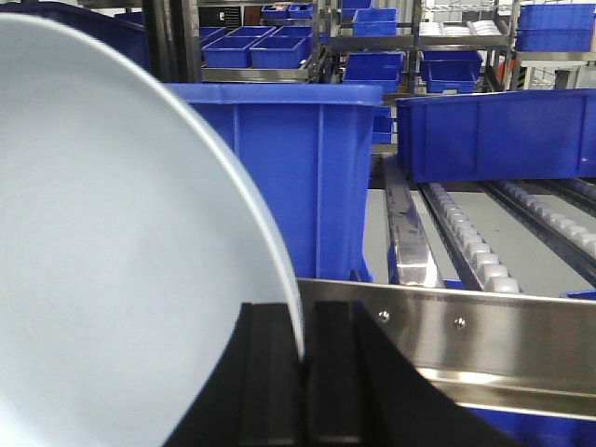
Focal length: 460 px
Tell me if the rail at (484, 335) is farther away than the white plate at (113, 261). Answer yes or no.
yes
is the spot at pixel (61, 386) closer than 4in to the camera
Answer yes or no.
no
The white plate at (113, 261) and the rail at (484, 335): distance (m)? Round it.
0.30m
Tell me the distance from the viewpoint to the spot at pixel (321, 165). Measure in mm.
332mm
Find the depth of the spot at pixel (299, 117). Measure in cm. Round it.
32cm
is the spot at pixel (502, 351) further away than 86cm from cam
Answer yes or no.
no
